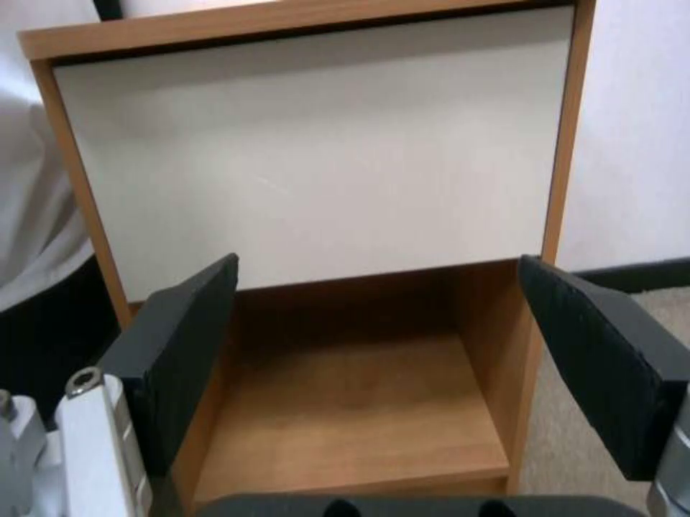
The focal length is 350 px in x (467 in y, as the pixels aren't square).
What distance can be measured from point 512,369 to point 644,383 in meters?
0.331

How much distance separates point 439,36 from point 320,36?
0.255 feet

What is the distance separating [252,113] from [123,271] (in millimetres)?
156

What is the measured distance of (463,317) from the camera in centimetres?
53.0

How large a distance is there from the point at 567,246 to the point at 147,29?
2.296 ft

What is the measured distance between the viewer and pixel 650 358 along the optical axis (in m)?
0.077

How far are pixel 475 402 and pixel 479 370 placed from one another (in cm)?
3.2

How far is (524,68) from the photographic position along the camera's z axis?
23.8cm

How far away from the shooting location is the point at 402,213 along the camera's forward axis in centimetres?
27.7

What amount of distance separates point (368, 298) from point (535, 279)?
0.527 metres

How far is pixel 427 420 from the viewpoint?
0.457 m

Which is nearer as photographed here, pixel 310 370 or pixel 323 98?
pixel 323 98

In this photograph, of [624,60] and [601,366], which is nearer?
[601,366]

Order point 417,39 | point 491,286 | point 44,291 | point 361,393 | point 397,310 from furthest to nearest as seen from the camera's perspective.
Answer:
1. point 397,310
2. point 361,393
3. point 491,286
4. point 44,291
5. point 417,39

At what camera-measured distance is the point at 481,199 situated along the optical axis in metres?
0.271

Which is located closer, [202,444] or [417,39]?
[417,39]

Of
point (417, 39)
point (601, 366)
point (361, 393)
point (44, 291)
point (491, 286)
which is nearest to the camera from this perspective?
point (601, 366)

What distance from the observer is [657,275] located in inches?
26.13

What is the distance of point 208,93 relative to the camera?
9.52 inches

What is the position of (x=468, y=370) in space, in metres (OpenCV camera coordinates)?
(0.174, 0.120, 0.504)

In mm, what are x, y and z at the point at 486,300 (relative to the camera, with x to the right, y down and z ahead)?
(174, 39, 440)

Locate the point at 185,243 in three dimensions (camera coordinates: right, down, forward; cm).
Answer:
(-13.1, -0.9, 28.5)

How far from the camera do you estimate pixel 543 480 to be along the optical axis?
1.541 ft
